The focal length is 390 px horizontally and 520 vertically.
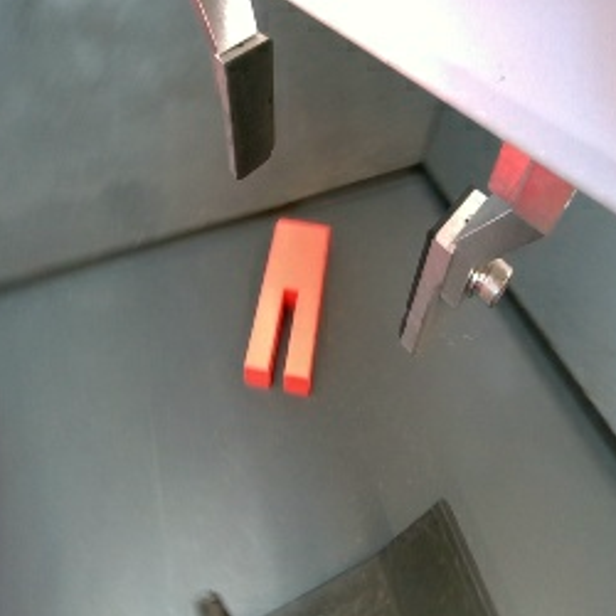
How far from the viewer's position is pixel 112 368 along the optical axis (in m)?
0.245

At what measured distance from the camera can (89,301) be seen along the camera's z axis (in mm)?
270

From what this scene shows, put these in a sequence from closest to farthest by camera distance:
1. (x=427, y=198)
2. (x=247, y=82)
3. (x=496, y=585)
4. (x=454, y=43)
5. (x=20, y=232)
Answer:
(x=454, y=43) → (x=247, y=82) → (x=496, y=585) → (x=20, y=232) → (x=427, y=198)

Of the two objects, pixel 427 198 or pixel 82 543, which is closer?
pixel 82 543

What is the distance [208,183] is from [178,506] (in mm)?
177

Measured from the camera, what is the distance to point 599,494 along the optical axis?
215mm

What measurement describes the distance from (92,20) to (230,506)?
0.260 metres

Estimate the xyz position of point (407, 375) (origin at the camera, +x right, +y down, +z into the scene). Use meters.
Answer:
(0.064, 0.033, 0.249)

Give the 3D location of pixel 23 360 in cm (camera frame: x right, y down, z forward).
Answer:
(-18.5, 2.6, 24.5)

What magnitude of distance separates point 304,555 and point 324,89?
0.255 meters

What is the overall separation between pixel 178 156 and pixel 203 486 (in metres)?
0.181

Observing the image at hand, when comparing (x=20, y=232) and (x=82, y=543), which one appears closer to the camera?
(x=82, y=543)

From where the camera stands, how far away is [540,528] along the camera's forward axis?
0.205 metres

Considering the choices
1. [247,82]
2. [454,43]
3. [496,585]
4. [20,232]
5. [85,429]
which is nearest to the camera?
[454,43]

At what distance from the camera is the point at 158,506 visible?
8.07 inches

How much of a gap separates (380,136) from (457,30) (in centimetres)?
27.2

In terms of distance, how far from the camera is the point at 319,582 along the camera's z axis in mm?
190

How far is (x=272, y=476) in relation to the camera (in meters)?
0.215

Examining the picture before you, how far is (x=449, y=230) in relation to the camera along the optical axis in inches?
4.14

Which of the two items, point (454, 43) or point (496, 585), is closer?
point (454, 43)

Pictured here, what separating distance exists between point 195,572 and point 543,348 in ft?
0.786

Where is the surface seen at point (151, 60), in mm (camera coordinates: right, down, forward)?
(-113, -134, 275)

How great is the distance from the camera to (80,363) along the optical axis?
246 millimetres
